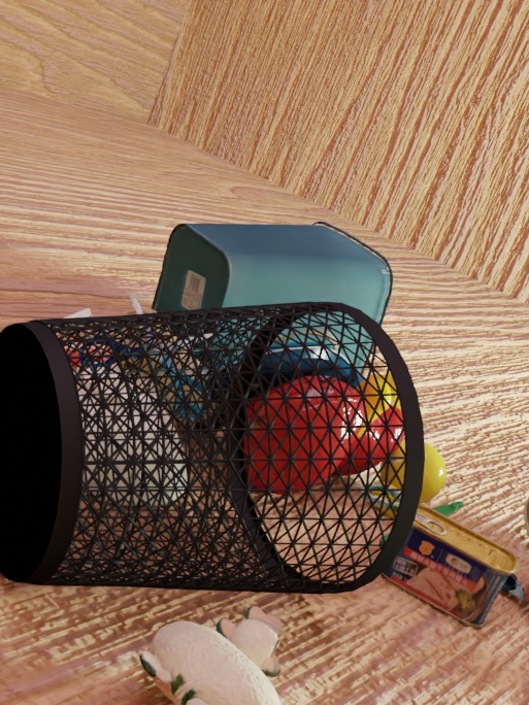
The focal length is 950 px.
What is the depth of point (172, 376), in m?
0.86
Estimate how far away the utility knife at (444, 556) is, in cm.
89.2
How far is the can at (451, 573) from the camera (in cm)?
79.5
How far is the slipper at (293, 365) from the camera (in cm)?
94.1
